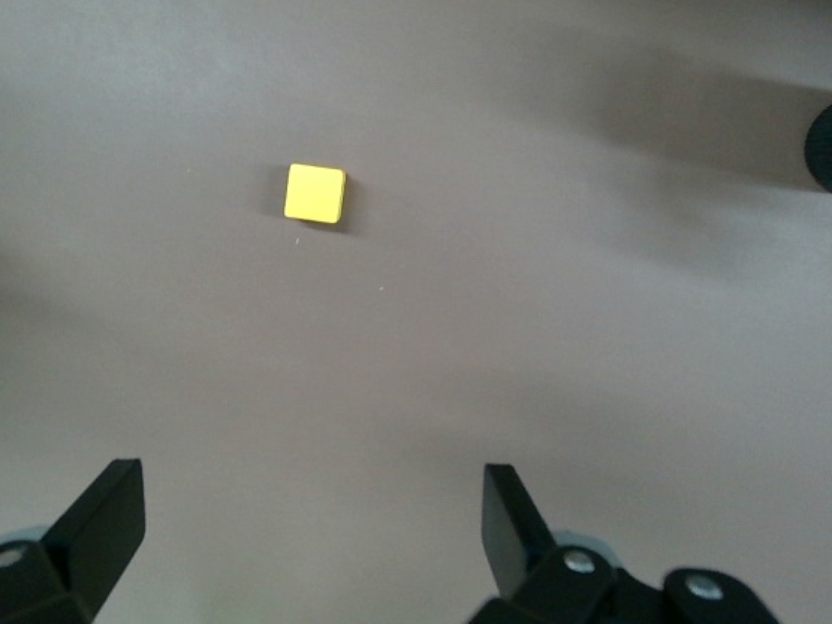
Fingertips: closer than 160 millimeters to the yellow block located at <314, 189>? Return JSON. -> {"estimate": false}
